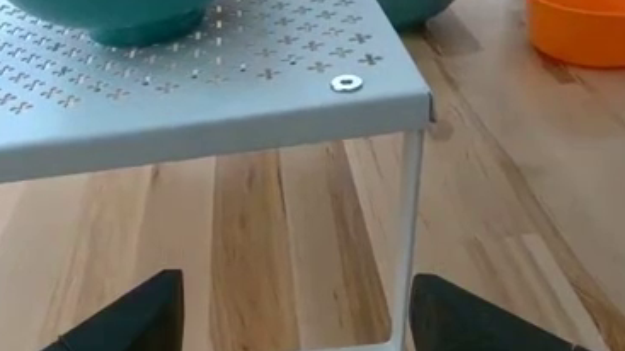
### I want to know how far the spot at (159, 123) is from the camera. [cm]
15.4

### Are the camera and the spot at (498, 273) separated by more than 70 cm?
no

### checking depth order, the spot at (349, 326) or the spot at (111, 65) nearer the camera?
spot at (111, 65)

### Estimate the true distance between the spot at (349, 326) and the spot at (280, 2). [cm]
14.9

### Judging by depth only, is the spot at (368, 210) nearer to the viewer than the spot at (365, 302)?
no

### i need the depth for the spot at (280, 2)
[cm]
21.9

